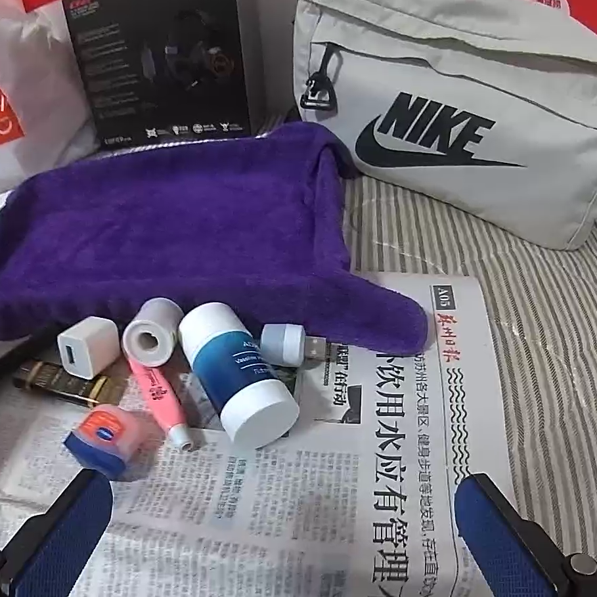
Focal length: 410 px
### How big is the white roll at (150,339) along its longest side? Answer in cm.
3.9 cm

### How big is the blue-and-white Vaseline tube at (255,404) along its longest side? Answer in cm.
8.1 cm

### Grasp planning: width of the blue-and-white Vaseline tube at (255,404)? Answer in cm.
3.2 cm

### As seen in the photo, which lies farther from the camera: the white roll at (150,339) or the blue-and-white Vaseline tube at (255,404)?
The white roll

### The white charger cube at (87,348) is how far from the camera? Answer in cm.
20.8 cm

